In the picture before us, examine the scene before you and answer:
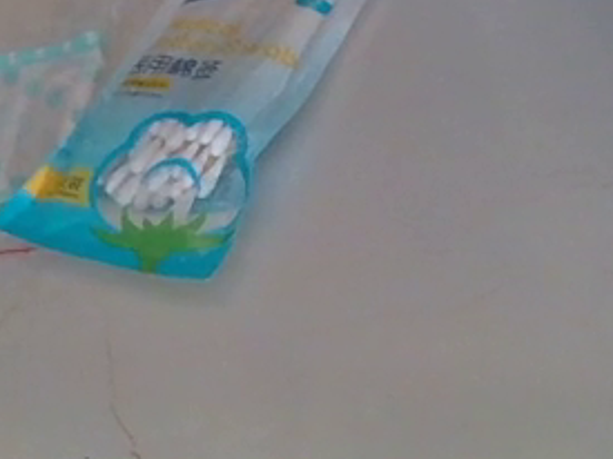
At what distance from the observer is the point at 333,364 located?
0.792 feet

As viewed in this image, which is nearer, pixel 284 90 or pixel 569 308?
pixel 569 308

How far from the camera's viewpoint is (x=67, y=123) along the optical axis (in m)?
0.335

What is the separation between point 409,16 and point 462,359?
138mm

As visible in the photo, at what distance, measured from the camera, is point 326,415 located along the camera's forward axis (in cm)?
23.3

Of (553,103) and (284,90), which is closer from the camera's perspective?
(553,103)

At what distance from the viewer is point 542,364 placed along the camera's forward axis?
0.224m

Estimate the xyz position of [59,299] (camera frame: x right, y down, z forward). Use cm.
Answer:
(-8.2, 2.3, 28.8)

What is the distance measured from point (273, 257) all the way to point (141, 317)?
0.045 m

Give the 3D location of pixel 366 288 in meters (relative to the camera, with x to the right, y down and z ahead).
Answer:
(0.016, 0.016, 0.253)

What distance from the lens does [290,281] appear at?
10.32 inches

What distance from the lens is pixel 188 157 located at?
0.288m

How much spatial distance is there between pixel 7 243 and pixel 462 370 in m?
0.170

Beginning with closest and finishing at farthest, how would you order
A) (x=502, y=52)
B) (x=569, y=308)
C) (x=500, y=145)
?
(x=569, y=308)
(x=500, y=145)
(x=502, y=52)

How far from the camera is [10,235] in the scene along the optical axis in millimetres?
313

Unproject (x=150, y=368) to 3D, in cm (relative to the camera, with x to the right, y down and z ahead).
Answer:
(-4.6, 4.1, 26.0)

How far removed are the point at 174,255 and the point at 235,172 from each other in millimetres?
34

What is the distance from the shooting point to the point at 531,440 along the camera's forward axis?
0.214 m

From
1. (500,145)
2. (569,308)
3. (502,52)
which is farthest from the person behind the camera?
(502,52)

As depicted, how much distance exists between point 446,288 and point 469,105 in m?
0.067

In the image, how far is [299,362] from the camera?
245 mm

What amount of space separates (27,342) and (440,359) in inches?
5.25

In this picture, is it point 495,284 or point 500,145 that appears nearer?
point 495,284
